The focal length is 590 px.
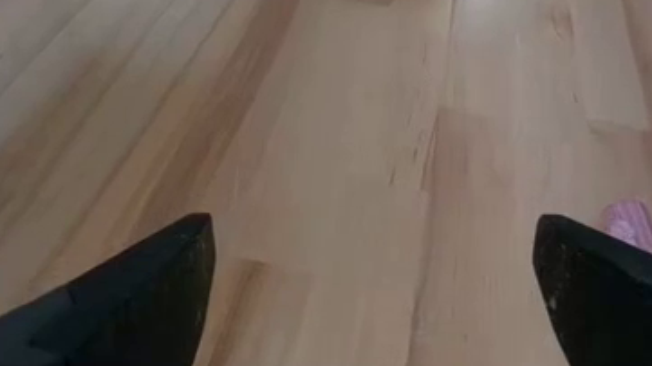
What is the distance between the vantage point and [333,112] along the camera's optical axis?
35.6cm

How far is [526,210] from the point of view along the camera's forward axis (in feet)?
1.042

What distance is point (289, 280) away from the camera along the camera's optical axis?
27.7 cm

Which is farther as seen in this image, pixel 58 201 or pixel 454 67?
pixel 454 67

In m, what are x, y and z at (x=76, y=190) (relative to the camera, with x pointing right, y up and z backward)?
(-0.128, -0.004, -0.301)

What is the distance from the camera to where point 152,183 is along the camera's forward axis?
30.8 centimetres

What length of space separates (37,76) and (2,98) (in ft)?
0.081

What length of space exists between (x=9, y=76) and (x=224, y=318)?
0.215m

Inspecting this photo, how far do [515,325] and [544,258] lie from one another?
18.1 cm

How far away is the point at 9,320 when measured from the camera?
6.7 cm

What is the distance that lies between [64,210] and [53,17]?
6.97 inches

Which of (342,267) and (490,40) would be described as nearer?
(342,267)

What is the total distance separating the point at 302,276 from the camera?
0.915ft

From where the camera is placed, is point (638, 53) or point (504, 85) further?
point (638, 53)

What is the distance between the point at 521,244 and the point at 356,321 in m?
0.098

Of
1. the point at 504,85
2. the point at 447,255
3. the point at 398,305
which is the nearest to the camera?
the point at 398,305

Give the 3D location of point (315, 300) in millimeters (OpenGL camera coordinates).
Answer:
(-5, -53, -271)

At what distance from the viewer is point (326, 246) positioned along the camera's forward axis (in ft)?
0.953

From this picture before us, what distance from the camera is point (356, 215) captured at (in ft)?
1.001

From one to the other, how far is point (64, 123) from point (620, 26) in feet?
1.345

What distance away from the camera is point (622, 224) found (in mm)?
299

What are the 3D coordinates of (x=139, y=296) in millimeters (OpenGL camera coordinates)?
(-24, -14, -75)

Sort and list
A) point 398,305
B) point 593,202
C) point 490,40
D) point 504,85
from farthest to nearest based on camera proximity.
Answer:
point 490,40, point 504,85, point 593,202, point 398,305
